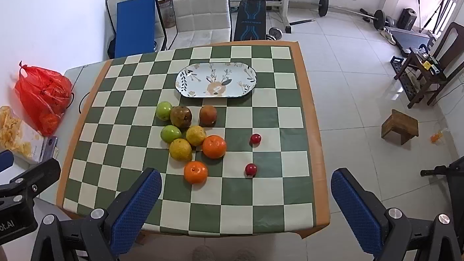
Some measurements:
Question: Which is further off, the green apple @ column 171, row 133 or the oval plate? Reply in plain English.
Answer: Ranking the green apple @ column 171, row 133 and the oval plate by depth, the farther comes out as the oval plate.

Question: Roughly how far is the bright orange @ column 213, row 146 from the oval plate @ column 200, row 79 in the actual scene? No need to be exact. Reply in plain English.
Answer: distance from the bright orange @ column 213, row 146 to the oval plate @ column 200, row 79 is roughly 0.27 m

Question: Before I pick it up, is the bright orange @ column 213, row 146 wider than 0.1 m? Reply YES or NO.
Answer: NO.

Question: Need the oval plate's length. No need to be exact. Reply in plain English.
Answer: Judging from the image, the oval plate is about 0.27 m long.

